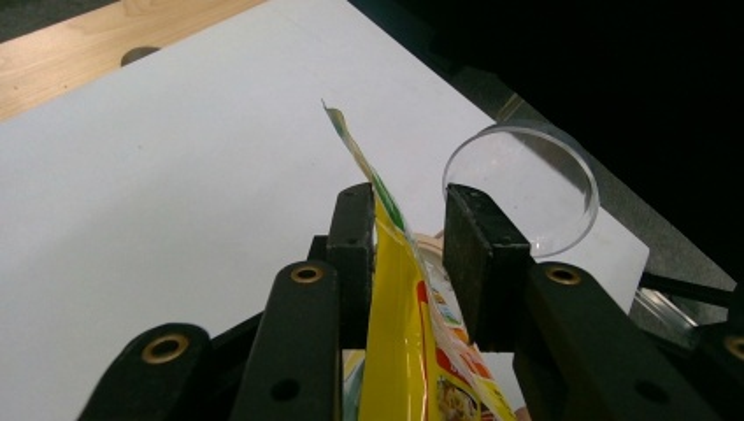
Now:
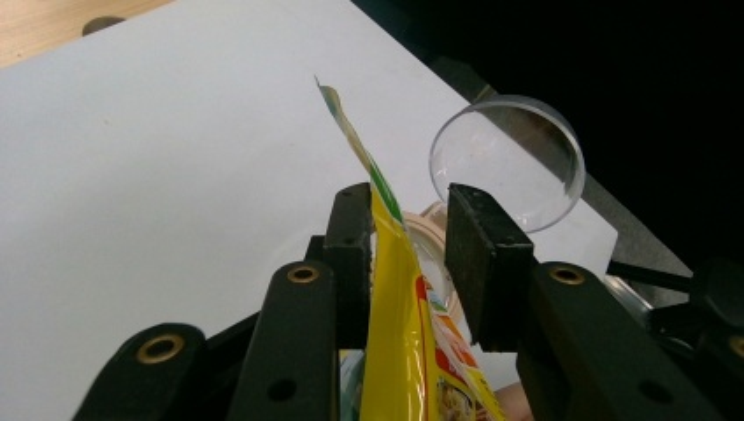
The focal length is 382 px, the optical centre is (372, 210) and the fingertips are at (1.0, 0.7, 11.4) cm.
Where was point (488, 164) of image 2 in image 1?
[508, 181]
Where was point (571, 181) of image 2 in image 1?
[589, 196]
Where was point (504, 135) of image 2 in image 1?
[526, 152]
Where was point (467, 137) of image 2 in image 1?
[485, 157]
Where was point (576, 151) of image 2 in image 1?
[587, 173]
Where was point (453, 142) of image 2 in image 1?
[470, 163]
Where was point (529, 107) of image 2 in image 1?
[540, 134]
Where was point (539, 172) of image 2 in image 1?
[563, 188]
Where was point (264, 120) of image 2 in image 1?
[283, 140]
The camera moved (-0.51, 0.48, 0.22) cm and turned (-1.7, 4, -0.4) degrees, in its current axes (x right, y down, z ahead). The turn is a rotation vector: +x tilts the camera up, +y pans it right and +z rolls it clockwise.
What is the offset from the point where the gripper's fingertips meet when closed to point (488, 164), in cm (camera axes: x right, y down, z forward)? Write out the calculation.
In image 1: (508, 181)
Lens distortion: small
Without the rotation = (508, 181) rotated by (1.7, -4, 0.4) degrees = (479, 171)
Shift in x = 479 - 488 = -9 px, too small to triangulate
Depth by eye ≈ 20.9 cm
Right of the camera = (x - centre x) * depth / focal length = (488 - 372) * 20.9 / 382 = 6.3 cm
Down from the camera = (y - centre y) * depth / focal length = (164 - 210) * 20.9 / 382 = -2.5 cm
From the fingertips = (right, down, depth) - fingertips = (6.3, -2.5, 20.9) - (1.0, 0.7, 11.4) = (5.3, -3.2, 9.5) cm
If I closed now, would that point be between the fingertips? no
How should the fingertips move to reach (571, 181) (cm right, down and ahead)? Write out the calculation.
In image 1: (589, 196)
Lens distortion: small, but the shift is too small to rely on once the turn is undone
Depth by eye ≈ 19.0 cm
Right of the camera = (x - centre x) * depth / focal length = (571 - 372) * 19.0 / 382 = 9.9 cm
Down from the camera = (y - centre y) * depth / focal length = (181 - 210) * 19.0 / 382 = -1.4 cm
From the fingertips = (right, down, depth) - fingertips = (9.9, -1.4, 19.0) - (1.0, 0.7, 11.4) = (8.9, -2.1, 7.6) cm
If I closed now, would that point be between the fingertips? no
